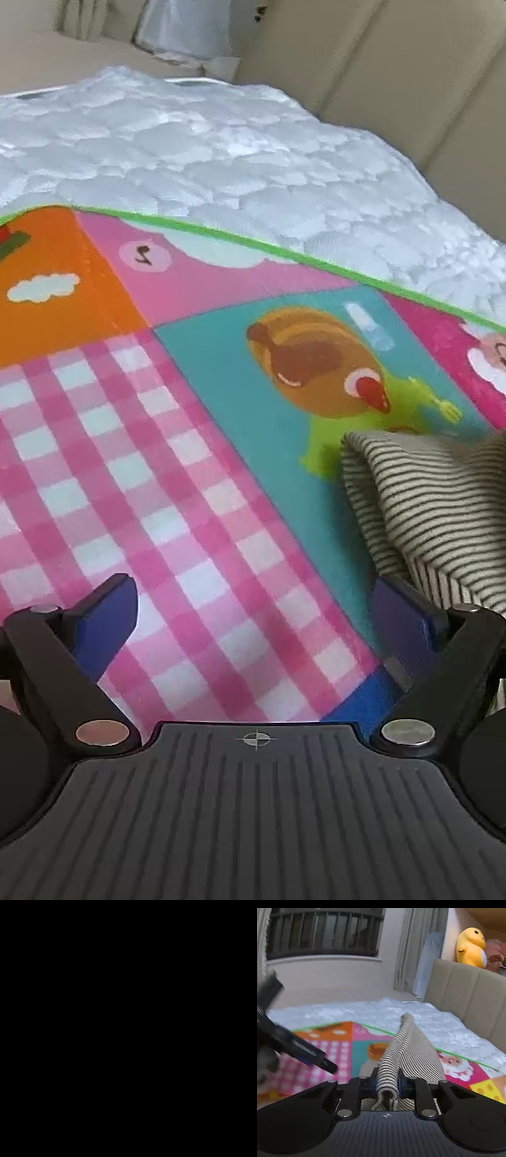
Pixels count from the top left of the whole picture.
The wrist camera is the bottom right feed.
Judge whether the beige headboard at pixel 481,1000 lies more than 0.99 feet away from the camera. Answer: Yes.
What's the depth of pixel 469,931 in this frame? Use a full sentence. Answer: Measured from the camera, pixel 469,931 is 2.2 feet away.
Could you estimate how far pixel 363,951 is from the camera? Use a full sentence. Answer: Pixel 363,951 sits 4.7 feet from the camera.
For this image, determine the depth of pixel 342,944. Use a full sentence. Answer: Pixel 342,944 appears at a camera distance of 4.4 feet.
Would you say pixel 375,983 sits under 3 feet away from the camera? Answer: No.
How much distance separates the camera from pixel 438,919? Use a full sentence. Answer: The camera sees pixel 438,919 at a depth of 4.3 feet.
